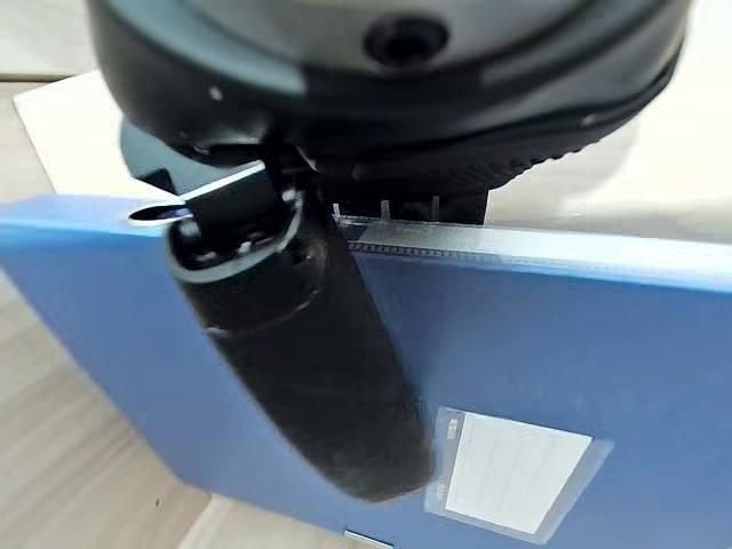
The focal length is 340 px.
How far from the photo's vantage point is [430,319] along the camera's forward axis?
101mm

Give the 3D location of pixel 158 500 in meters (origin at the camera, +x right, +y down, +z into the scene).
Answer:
(-0.153, 0.159, 0.259)

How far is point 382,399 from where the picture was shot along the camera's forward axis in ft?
0.265

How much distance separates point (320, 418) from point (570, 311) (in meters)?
0.070

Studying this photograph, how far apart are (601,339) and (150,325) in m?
0.154

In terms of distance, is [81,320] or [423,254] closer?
[423,254]

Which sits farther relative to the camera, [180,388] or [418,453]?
[180,388]

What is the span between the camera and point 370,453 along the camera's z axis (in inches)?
3.42

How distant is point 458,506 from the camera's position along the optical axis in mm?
175

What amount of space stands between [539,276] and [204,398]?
0.148 m

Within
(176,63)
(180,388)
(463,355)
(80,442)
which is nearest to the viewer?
(176,63)

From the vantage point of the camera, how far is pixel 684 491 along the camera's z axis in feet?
0.400

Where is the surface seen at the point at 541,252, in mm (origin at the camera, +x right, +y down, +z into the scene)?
(46, -9, 90)

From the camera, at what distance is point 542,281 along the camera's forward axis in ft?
0.294

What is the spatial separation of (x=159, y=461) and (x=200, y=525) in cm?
7.8

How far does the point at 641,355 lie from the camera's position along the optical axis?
0.096 meters

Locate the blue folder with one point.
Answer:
[596,344]

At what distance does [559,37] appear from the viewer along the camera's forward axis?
1.67 inches
